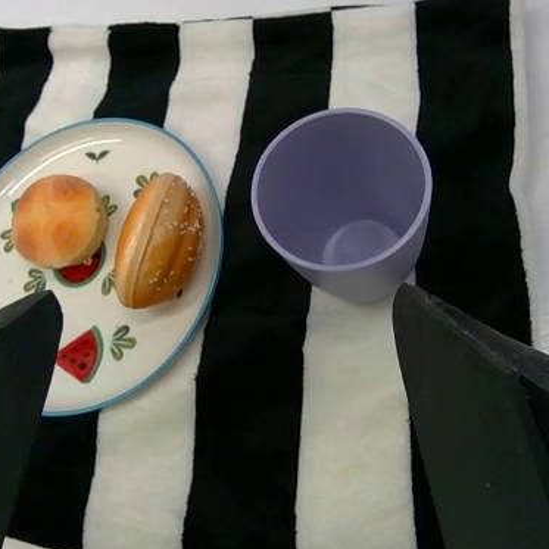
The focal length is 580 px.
<question>how far is the hand from the roll at the finger tips
Reply in plain English.</question>
<answer>About 0.183 m straight-line.</answer>
<question>How far to the left or right of where the gripper is pointing is the purple cup? Reply in plain English.</question>
<answer>Close to 0.062 m right.</answer>
<question>Tell me whether the bun sits left of the fingers.</question>
<answer>Yes</answer>
<question>Compute the distance along the gripper's forward axis from the finger tips to the purple cup. Reply in plain English.</question>
<answer>Estimated 0.142 m.</answer>
<question>What's the approach distance from the fingertips to the bun? Reply in plain English.</question>
<answer>Approximately 0.158 m.</answer>
